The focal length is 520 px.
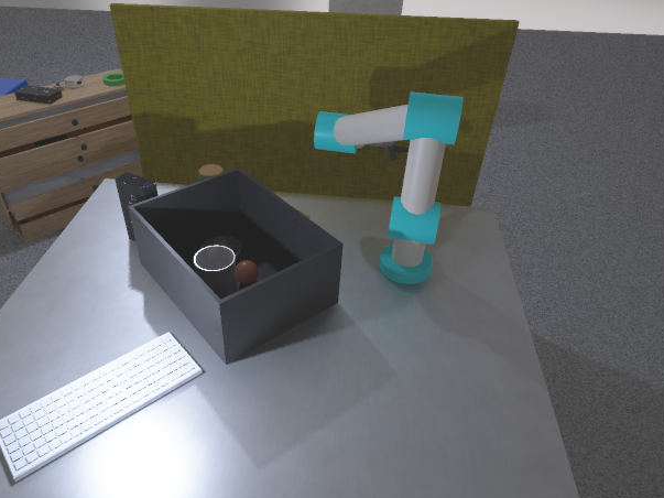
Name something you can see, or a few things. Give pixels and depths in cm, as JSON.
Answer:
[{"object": "mug", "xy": [217, 261], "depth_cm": 118.3}, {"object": "keyboard", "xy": [91, 404], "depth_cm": 92.5}, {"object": "ball", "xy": [247, 272], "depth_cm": 119.1}]

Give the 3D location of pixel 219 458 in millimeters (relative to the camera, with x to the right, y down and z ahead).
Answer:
(-194, 360, 880)

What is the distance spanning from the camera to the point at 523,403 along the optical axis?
1.016 meters

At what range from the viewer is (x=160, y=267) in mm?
1145

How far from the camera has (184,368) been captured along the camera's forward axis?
1.008 meters

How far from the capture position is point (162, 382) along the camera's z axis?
3.196ft

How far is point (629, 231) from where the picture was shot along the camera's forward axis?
261.9 centimetres

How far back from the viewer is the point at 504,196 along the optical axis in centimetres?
281.9

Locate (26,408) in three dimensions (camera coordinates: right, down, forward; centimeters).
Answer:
(-55.6, 29.0, 90.9)

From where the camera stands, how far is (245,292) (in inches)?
38.05

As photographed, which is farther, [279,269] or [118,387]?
[279,269]

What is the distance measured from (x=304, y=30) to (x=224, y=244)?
2.304 feet

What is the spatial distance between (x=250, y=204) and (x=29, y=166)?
1395 mm

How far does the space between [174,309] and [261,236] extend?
1.025 ft

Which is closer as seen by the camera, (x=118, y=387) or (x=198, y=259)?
(x=118, y=387)

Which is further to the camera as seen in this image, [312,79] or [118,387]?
[312,79]

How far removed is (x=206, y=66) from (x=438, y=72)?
71.6cm

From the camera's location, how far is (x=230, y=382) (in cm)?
100.6
